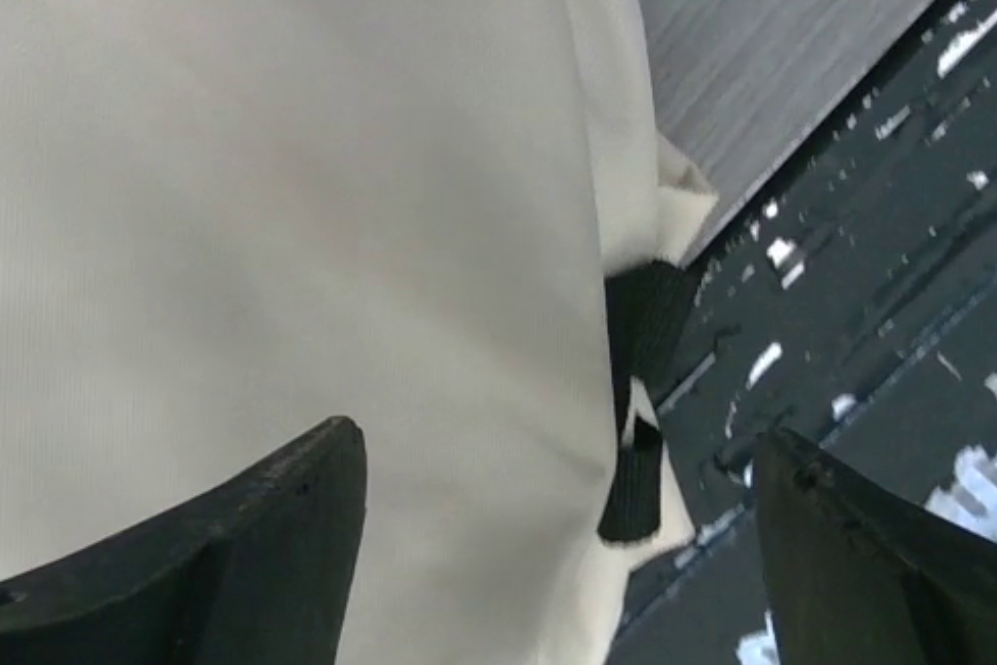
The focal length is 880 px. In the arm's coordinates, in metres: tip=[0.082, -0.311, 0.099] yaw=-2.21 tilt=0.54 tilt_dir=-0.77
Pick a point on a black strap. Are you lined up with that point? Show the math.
Black strap: at (651, 292)
Going straight down, the gripper lands at: (548, 398)
Offset right in the picture ≈ 0.022 m
Offset up in the picture ≈ 0.016 m
Picture right, in the arm's axes = (cos(yaw), sin(yaw)) = (cos(-2.21), sin(-2.21)) = (-0.597, -0.803)
Picture up, in the arm's axes = (-sin(yaw), cos(yaw)) = (0.803, -0.597)
Move = offset right · picture right + offset up · picture up = 0.022 · (-0.597, -0.803) + 0.016 · (0.803, -0.597) = (0.000, -0.027) m
Target = tip + move = (0.082, -0.311) + (0.000, -0.027) = (0.082, -0.338) m
Length of the move = √(0.000² + (-0.027)²) = 0.027 m
Lined up (within 0.02 m)? 0.027 ≥ 0.02, so no
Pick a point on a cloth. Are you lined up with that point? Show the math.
Cloth: at (190, 160)
Going straight down, the gripper lands at: (548, 398)
Offset right in the picture ≈ -0.063 m
Offset up in the picture ≈ 0.046 m
Picture right, in the arm's axes = (cos(yaw), sin(yaw)) = (cos(-2.21), sin(-2.21)) = (-0.597, -0.803)
Picture up, in the arm's axes = (-sin(yaw), cos(yaw)) = (0.803, -0.597)
Move = offset right · picture right + offset up · picture up = -0.063 · (-0.597, -0.803) + 0.046 · (0.803, -0.597) = (0.075, 0.023) m
Target = tip + move = (0.082, -0.311) + (0.075, 0.023) = (0.157, -0.288) m
Length of the move = √(0.075² + 0.023²) = 0.078 m
Lined up (within 0.02 m)? 0.078 ≥ 0.02, so no
